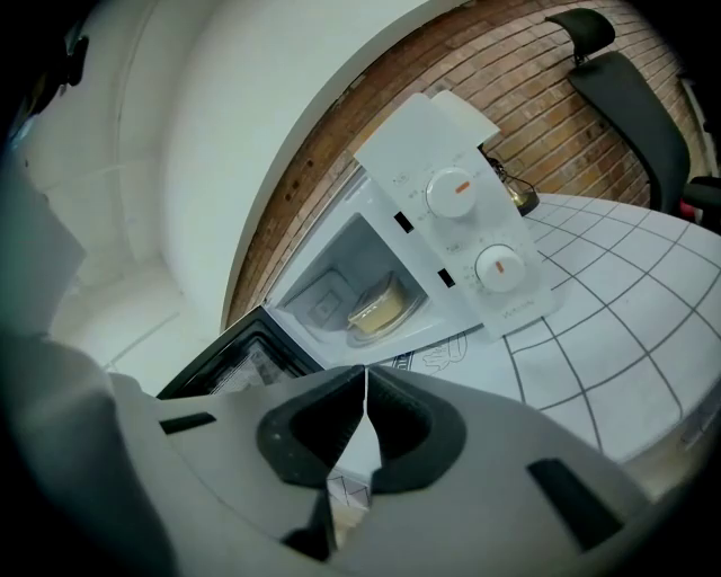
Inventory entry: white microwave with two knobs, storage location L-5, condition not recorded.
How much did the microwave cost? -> Can't tell from the photo.
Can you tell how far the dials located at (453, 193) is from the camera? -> The dials located at (453, 193) has a depth from the camera of 10.7 cm.
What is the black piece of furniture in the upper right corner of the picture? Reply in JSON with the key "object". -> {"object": "office chair"}
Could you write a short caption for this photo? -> A gripper faces an open white microwave on a table with a grid pattern, in front of a brick wall.
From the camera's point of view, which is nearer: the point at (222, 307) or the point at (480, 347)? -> Between the point at (480, 347) and the point at (222, 307), the nearer to the camera turns out to be the point at (480, 347).
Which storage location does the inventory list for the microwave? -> The inventory lists its storage location as L-5.
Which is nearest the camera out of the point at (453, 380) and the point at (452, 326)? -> Looking at the point at (453, 380) and the point at (452, 326), what sits nearer the lens is the point at (453, 380).
